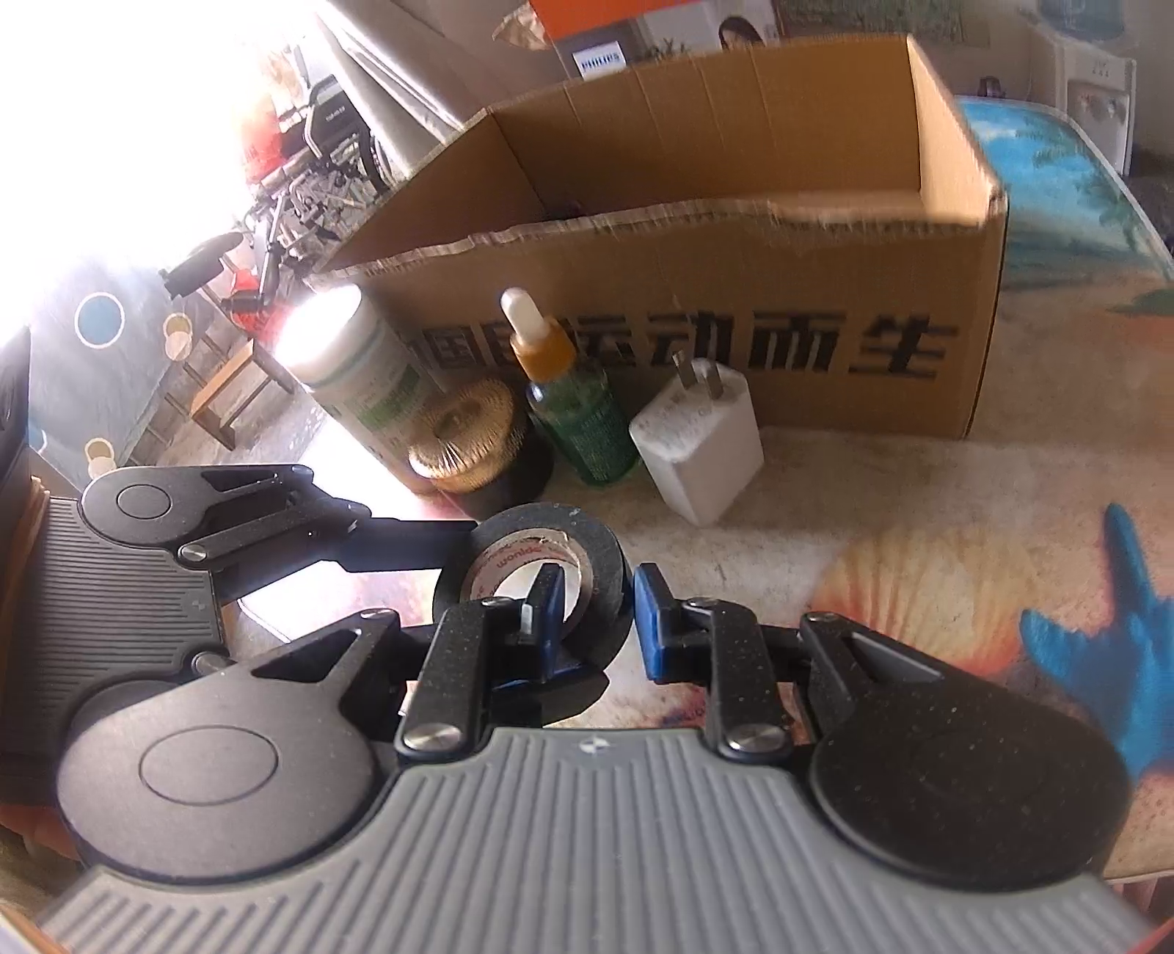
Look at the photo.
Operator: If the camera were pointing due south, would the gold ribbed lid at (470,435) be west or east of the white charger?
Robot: east
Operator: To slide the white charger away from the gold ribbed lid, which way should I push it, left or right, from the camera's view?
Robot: right
